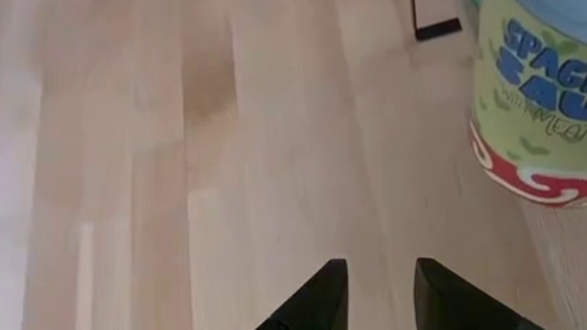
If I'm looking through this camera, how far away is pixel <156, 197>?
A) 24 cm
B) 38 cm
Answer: B
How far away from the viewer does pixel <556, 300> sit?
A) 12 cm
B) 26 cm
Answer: B
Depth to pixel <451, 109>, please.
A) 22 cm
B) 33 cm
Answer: B
